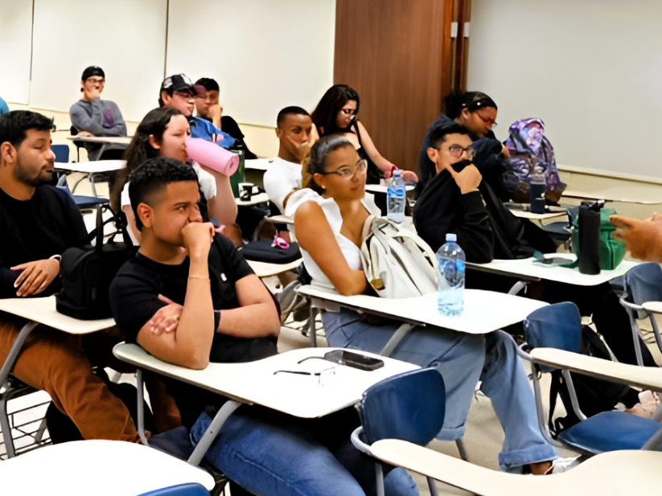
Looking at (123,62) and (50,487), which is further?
(123,62)

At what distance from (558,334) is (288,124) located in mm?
2866

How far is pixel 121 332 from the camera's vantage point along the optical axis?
3069 millimetres

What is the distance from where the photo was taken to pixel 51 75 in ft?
40.5

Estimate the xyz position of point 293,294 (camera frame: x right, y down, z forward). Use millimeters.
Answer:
(-190, 240, 4956)

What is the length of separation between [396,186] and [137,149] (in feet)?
6.08

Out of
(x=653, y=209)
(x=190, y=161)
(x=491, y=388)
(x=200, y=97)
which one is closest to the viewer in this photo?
(x=491, y=388)

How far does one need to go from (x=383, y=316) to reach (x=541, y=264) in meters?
1.07

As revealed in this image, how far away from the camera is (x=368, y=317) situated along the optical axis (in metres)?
3.59

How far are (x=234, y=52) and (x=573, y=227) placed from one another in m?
6.48

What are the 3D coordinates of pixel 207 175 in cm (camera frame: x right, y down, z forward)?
(-59, -35, 467)

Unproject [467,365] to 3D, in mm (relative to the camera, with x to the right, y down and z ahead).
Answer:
(476, 408, 3334)

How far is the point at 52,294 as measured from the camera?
134 inches

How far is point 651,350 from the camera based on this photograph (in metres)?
5.18

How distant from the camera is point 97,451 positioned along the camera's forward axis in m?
2.17

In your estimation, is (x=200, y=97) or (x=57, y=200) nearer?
(x=57, y=200)

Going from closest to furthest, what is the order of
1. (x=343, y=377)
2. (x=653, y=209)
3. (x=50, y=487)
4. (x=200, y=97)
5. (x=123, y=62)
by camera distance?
(x=50, y=487) < (x=343, y=377) < (x=653, y=209) < (x=200, y=97) < (x=123, y=62)

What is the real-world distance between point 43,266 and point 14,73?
1029cm

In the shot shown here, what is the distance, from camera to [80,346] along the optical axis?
322 cm

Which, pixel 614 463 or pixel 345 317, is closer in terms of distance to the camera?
pixel 614 463

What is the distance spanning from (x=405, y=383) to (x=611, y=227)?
7.20 ft

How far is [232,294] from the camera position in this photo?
3.00 metres

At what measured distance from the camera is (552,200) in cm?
613
